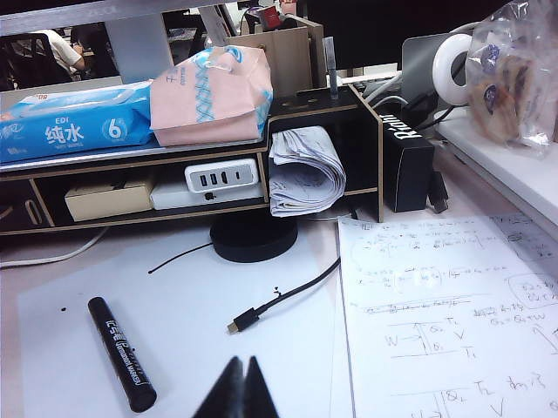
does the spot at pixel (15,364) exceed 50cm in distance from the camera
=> No.
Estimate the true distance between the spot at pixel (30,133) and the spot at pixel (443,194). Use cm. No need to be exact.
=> 45
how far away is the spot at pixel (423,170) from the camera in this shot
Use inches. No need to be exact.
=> 18
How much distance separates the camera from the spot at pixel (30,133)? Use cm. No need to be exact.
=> 41
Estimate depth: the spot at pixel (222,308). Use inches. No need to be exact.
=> 14
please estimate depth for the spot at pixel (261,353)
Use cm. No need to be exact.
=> 31
